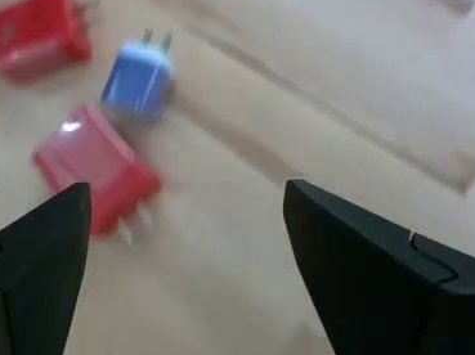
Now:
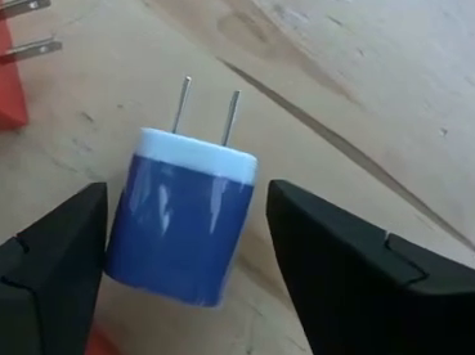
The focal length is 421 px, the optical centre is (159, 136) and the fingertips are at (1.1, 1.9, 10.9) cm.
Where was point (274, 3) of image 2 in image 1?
out of view
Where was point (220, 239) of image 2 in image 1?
[152, 92]
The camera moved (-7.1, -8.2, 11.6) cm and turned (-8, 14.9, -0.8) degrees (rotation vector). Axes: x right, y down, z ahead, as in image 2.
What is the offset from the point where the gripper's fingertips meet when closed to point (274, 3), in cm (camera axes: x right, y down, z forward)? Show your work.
Same point in image 1: out of view, so can't triangulate
Depth ≈ 12.6 cm
Right of the camera = (x - centre x) * depth / focal length = (274 - 159) * 12.6 / 421 = 3.4 cm
Down from the camera = (y - centre y) * depth / focal length = (3 - 136) * 12.6 / 421 = -4.0 cm
Offset = (right, down, depth) - fingertips = (3.4, -4.0, 12.6) - (1.1, 1.9, 10.9) = (2.3, -5.9, 1.7) cm
Between the fingers? no
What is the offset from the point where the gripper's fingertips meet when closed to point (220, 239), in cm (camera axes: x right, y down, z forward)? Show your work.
Same point in image 1: (152, 92)
Lens distortion: small
With the camera's turn undone = (152, 92) rotated by (8, -14.9, 0.8) degrees = (39, 27)
Disparity in y = 27 - 239 = -212 px
Pixels from centre = 27 - 136 = -109 px
Depth = (focal length * move down - pixels from centre * move ahead) / disparity = (421 * (-8.2) - (-109) * 11.6) / (-212) = (-3452.2 - (-1264.4)) / (-212) = -2187.8 / (-212) = 10.3 cm
Right of the camera = (x - centre x) * depth / focal length = (220 - 159) * 10.3 / 421 = 1.5 cm
Down from the camera = (y - centre y) * depth / focal length = (239 - 136) * 10.3 / 421 = 2.5 cm
Offset = (right, down, depth) - fingertips = (1.5, 2.5, 10.3) - (1.1, 1.9, 10.9) = (0.4, 0.6, -0.6) cm
Between the fingers? yes
